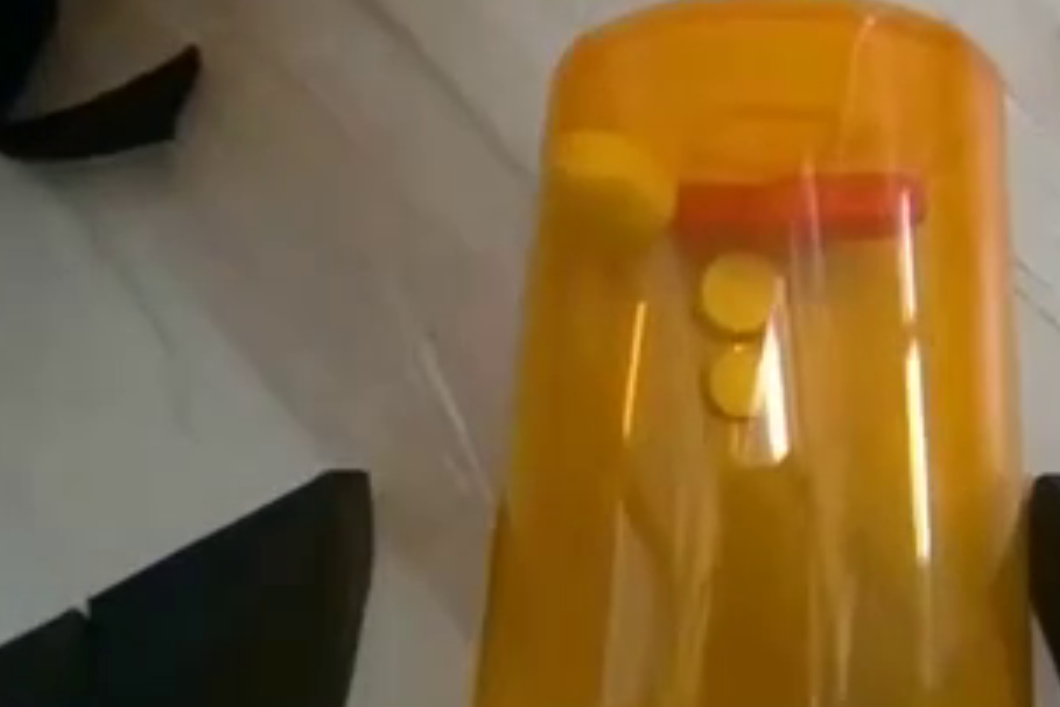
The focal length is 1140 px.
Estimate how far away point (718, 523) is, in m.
0.089
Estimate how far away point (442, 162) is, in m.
0.119
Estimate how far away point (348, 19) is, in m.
0.122
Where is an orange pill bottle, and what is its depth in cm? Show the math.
Position in the image: (771, 460)
Edges: (509, 470), (1019, 470)
Apparent size = 1019 - 509 = 510 px
Physical size ≈ 4.4 cm
Depth = focal length * physical size / apparent size = 1140 * 4.4 / 510 = 9.8 cm
